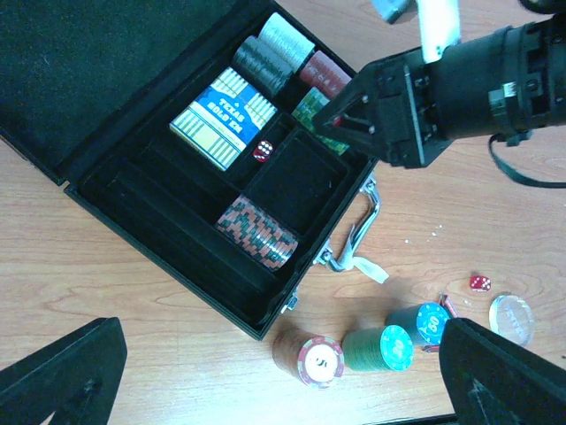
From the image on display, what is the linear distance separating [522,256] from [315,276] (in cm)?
30.1

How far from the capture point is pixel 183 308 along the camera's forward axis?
31.2 centimetres

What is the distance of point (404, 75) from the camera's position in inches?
7.39

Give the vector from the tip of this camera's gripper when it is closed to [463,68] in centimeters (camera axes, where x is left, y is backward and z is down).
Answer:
(-10.2, -9.5, -11.5)

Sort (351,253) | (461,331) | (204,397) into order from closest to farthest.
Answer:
(461,331) < (204,397) < (351,253)

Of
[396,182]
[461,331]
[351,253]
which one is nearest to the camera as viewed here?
[461,331]

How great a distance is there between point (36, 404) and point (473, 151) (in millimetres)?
523

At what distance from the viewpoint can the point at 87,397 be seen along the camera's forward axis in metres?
0.080

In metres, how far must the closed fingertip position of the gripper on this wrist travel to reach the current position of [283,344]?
0.227

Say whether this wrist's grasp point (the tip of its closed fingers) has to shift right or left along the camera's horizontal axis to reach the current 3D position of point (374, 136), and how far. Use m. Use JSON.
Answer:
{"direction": "right", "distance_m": 0.063}

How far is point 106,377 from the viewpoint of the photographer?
0.281 ft

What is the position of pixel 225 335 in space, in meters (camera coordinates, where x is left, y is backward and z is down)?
(0.050, -0.318, 0.111)

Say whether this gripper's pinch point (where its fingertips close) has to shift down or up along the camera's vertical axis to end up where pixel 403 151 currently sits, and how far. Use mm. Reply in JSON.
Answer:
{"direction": "up", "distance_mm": 72}

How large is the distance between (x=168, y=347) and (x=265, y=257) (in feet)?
0.380

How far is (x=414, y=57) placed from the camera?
19.6cm

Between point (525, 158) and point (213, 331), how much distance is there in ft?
1.623

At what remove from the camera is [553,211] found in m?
0.491

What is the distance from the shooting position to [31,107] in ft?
0.732

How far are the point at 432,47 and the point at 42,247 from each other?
1.071 feet

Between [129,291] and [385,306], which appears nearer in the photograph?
[129,291]

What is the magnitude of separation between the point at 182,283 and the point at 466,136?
0.780 ft

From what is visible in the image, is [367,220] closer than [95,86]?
No

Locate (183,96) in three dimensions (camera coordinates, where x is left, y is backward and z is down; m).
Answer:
(0.090, -0.323, -0.110)

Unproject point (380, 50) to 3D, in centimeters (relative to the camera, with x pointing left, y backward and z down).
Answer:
(-13.5, -45.8, -21.9)

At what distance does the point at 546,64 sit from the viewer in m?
0.167

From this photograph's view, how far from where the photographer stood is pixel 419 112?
199 mm

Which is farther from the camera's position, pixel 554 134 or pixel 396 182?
pixel 554 134
